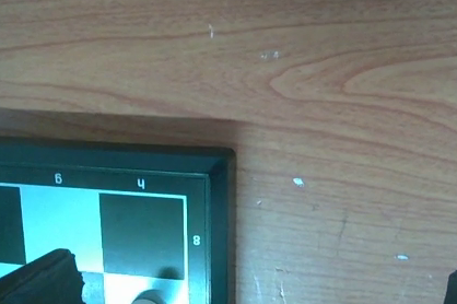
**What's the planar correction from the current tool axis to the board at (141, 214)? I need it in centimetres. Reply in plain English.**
The in-plane displacement from the gripper axis to the board at (141, 214) amounts to 4.5cm left and 2.2cm down.

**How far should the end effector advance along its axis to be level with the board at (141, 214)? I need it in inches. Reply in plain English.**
The forward distance from the fingertips along the gripper's axis to the board at (141, 214) is 2.1in.

